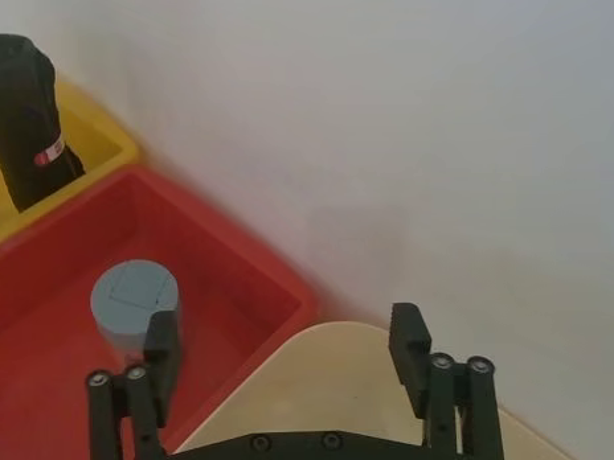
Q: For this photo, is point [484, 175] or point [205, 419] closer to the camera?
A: point [484, 175]
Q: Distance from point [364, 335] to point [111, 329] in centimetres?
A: 14.2
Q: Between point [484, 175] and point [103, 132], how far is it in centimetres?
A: 29.0
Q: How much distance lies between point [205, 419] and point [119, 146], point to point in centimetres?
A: 22.1
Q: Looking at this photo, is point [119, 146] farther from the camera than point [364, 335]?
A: Yes
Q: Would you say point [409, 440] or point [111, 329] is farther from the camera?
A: point [409, 440]
